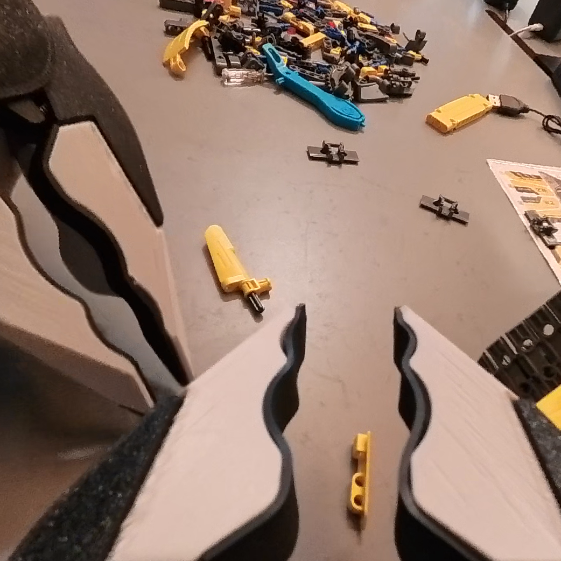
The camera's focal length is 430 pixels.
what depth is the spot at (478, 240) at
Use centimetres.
30
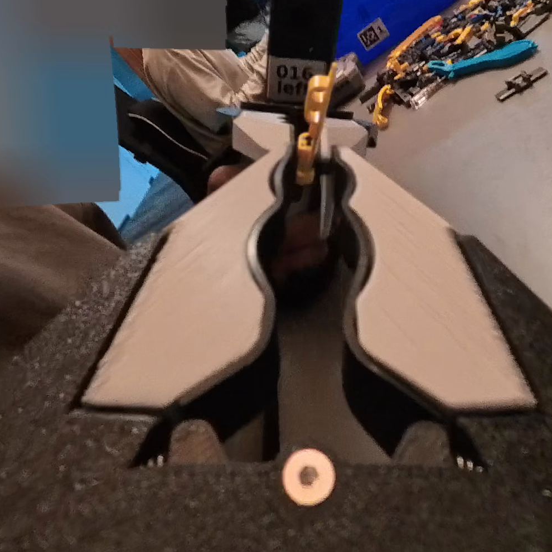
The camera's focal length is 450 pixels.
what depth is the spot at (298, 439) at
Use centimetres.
23
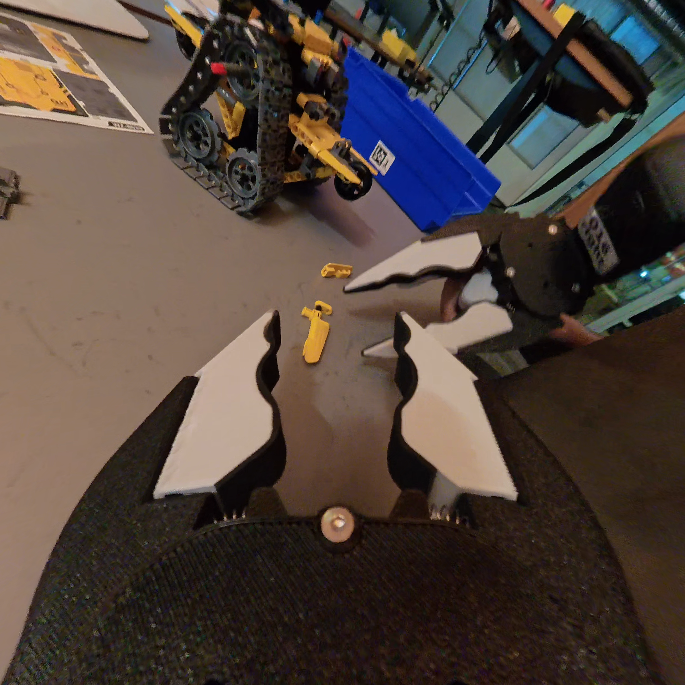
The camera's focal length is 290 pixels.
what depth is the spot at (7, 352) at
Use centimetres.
12
